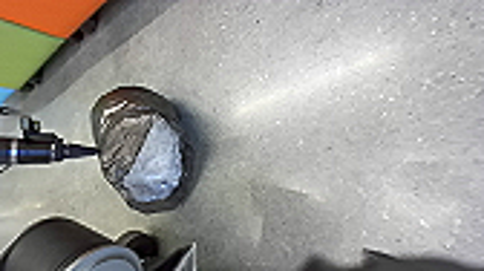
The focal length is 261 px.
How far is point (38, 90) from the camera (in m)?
1.489
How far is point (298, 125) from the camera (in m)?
0.595
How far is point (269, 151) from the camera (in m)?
0.629
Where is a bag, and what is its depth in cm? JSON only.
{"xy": [122, 145], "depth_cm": 61.2}
